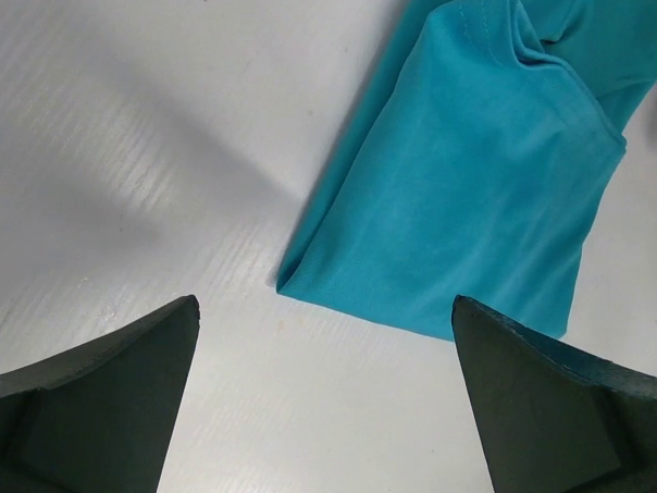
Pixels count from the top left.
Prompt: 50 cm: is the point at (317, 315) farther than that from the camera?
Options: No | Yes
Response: No

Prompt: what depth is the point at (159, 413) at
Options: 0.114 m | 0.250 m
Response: 0.114 m

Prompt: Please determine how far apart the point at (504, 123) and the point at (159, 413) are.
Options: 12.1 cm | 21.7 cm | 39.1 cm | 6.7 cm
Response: 21.7 cm

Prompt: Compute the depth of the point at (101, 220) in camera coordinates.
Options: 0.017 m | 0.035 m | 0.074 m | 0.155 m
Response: 0.155 m

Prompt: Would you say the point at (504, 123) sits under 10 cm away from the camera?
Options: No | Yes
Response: No

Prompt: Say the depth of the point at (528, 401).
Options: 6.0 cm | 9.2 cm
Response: 9.2 cm

